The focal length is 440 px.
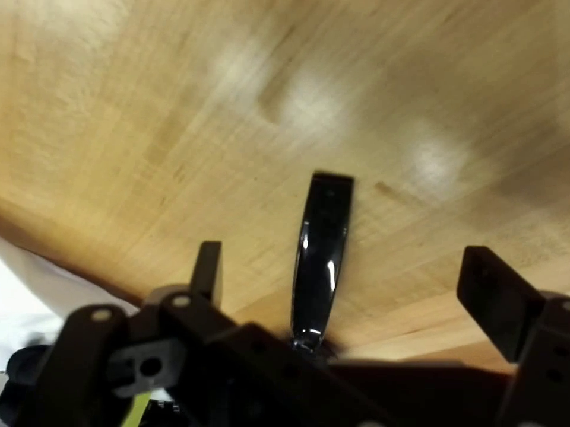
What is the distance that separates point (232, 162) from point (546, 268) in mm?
140

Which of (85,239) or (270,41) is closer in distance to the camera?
(270,41)

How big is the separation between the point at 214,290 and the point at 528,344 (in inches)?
3.08

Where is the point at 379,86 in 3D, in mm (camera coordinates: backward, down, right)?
(-137, -40, 29)

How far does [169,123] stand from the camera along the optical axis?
168 millimetres

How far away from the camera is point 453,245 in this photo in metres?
0.19

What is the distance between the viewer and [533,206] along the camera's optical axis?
0.535 ft

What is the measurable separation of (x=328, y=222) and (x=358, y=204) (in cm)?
1.5

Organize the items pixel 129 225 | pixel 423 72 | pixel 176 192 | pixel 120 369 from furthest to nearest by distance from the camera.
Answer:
pixel 129 225 > pixel 176 192 > pixel 423 72 > pixel 120 369

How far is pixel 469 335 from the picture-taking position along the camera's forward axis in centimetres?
25.1

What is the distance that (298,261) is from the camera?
7.98 inches

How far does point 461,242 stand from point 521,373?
10.8cm

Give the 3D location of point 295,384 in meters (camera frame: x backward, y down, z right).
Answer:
(-0.079, 0.031, 0.002)

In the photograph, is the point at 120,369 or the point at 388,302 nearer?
the point at 120,369

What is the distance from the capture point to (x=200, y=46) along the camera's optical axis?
138 mm

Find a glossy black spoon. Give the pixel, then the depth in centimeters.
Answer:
(322, 255), 19.7 centimeters

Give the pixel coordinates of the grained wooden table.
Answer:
[151,101]

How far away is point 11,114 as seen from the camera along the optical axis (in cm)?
18.2

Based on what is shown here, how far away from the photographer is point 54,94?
0.550 ft
